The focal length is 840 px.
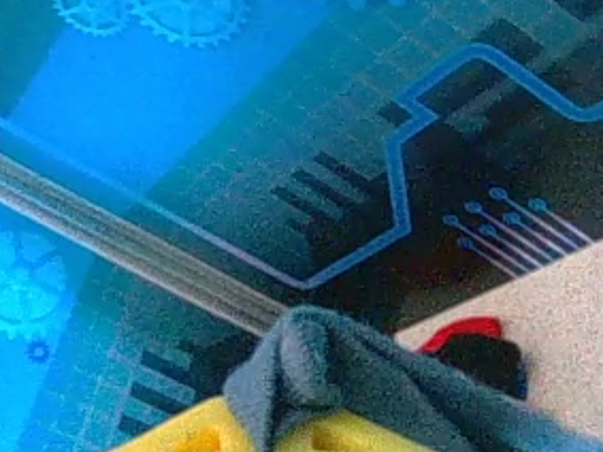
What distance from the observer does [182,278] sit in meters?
1.129

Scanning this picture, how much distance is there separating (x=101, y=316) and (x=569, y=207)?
57.5 cm

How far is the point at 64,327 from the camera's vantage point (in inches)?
40.43

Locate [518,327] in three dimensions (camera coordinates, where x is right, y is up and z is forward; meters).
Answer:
(0.243, -0.112, 0.971)

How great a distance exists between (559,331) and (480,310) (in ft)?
0.465

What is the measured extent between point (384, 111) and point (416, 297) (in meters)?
0.335

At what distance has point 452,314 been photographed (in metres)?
1.089

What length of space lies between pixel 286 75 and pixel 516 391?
16.05 inches

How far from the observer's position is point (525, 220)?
92.5 centimetres

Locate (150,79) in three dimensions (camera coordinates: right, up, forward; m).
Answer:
(-0.159, 0.153, 0.861)

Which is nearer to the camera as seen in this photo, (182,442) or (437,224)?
(182,442)

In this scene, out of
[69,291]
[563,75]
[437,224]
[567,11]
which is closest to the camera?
[567,11]

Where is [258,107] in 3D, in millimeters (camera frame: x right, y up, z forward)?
(-45, 124, 865)

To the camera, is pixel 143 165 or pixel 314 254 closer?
pixel 143 165

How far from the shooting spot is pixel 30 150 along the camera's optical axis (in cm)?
99.9

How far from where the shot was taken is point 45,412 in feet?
3.208

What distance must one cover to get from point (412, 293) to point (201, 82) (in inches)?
16.18

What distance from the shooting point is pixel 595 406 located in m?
0.831

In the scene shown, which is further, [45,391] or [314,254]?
[314,254]

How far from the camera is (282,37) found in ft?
2.557

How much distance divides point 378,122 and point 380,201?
129mm

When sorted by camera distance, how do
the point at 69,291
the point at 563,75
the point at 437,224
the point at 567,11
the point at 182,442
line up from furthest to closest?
the point at 69,291 → the point at 437,224 → the point at 563,75 → the point at 567,11 → the point at 182,442

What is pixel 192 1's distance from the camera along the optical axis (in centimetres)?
76.1
